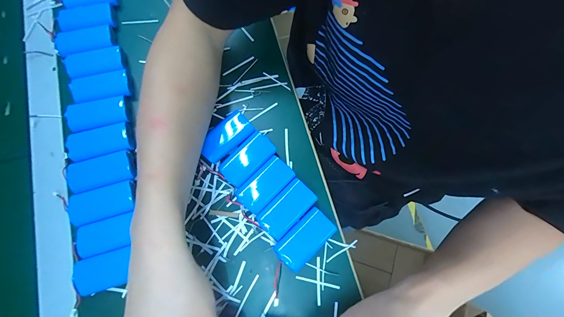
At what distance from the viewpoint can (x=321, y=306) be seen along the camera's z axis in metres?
0.296

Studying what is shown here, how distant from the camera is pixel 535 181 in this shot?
0.231 metres

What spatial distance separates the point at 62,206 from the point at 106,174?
64 millimetres

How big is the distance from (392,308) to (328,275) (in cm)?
7.4

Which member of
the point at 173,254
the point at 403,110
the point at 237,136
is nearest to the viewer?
the point at 173,254

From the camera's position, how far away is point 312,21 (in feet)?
0.987

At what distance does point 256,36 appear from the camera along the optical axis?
1.241ft

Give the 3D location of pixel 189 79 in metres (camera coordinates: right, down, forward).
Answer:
(-0.095, -0.081, 0.276)

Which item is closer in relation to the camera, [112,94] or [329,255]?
[329,255]

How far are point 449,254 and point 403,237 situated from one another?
784mm

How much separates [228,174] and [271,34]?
8.25 inches

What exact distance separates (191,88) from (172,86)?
2.1cm

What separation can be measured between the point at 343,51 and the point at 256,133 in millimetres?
135

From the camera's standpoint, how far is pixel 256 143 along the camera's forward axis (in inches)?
12.91

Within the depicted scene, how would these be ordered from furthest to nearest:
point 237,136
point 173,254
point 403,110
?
point 237,136 → point 403,110 → point 173,254

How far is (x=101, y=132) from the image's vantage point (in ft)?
1.086

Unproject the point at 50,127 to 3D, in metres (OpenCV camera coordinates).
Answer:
(-0.294, -0.039, 0.342)

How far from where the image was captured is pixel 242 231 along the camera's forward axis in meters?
0.314

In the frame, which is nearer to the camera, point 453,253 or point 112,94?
point 453,253

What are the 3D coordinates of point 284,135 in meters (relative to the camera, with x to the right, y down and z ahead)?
(0.003, -0.030, 0.348)

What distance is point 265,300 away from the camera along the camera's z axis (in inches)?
11.71

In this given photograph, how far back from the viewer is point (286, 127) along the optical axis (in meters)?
0.350

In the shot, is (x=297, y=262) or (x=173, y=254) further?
(x=297, y=262)
